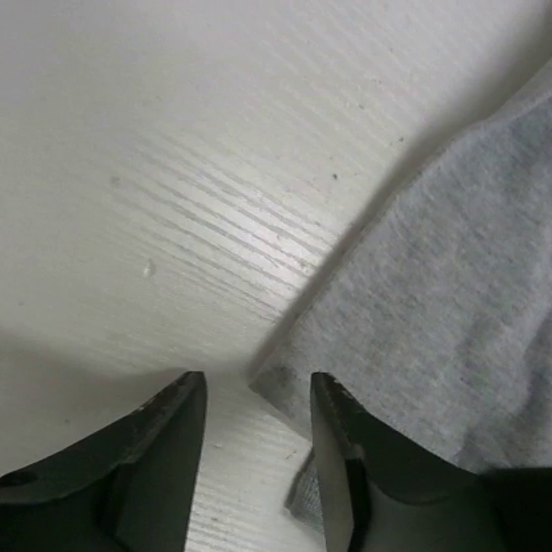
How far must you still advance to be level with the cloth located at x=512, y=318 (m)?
Around 0.049 m to go.
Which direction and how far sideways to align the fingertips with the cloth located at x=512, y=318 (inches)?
Should be 3.9 in to the right.
